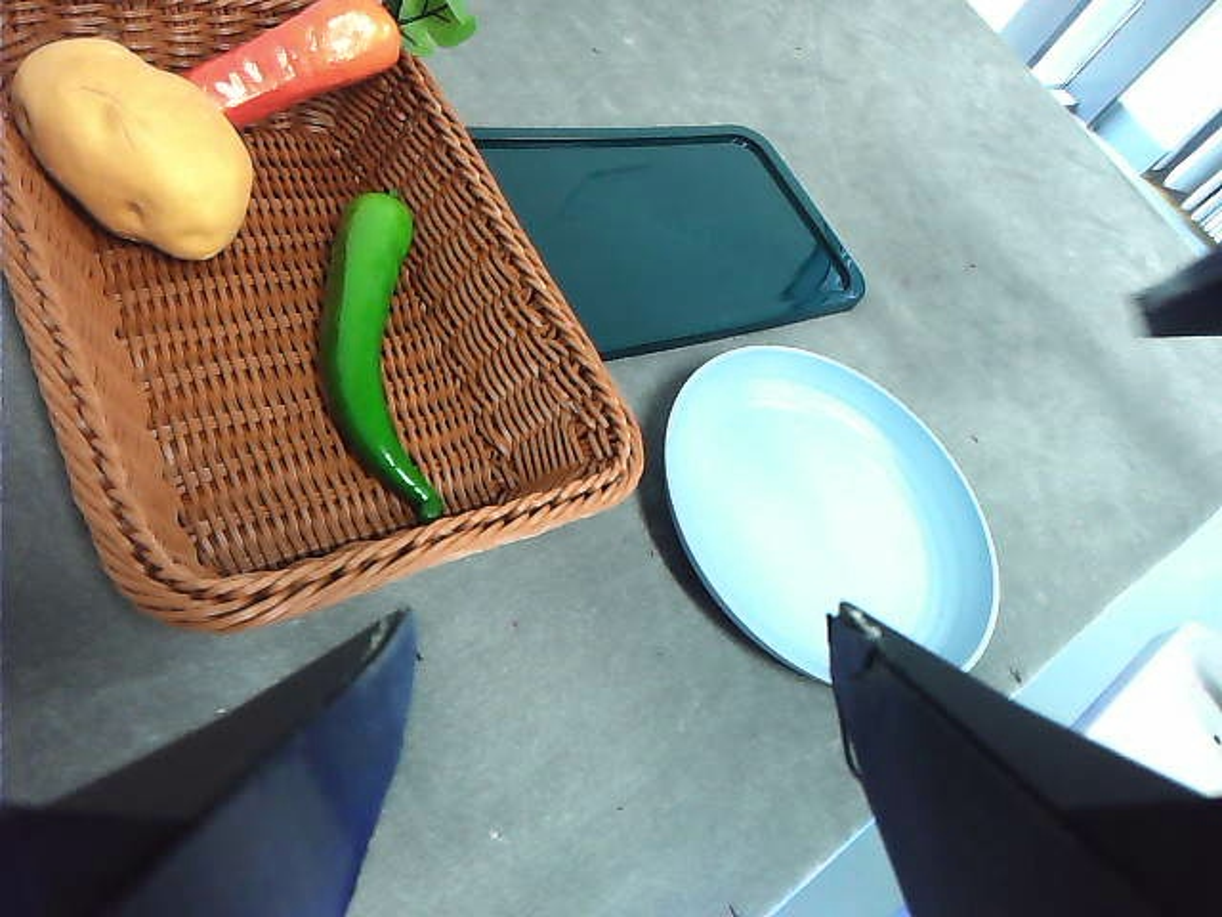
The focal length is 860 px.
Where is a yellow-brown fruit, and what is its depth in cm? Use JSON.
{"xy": [132, 146], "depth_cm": 32.0}
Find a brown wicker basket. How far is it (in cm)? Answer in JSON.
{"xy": [556, 316], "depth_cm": 37.3}
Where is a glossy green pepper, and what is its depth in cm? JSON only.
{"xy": [359, 342], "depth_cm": 35.6}
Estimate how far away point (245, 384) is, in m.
0.352
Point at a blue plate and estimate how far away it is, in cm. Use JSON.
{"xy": [831, 501], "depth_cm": 46.8}
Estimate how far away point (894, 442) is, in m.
0.499
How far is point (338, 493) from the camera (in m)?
0.344
